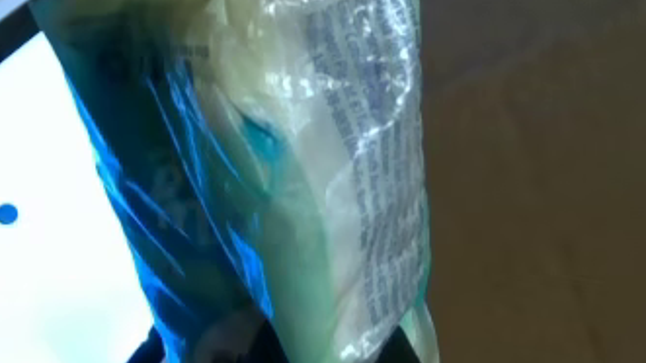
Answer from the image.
the depth at pixel (100, 254)? In centimeters, please. Reply in plain English.
Answer: Pixel (100, 254) sits about 13.3 centimeters away.
Pick the nearer of pixel (166, 317) and pixel (637, 229). Reply in plain English.
Answer: I'd say pixel (166, 317).
Next: pixel (633, 8) or pixel (299, 242), which is closer to the camera? Reply in plain English.
Answer: The nearer one is pixel (299, 242).
How far is it from pixel (336, 211) over to pixel (637, 229)? In centimeters, please. Reply in plain English.
Answer: It's about 17.4 centimeters.
Looking at this photo, what's the depth of pixel (391, 92)? In centimeters, please. Reply in plain English.
Answer: It's about 8.3 centimeters away.
Tell me the distance from the viewpoint to pixel (336, 211). In centimeters, please. Reply in plain English.
Answer: Estimated at 7.7 centimeters.
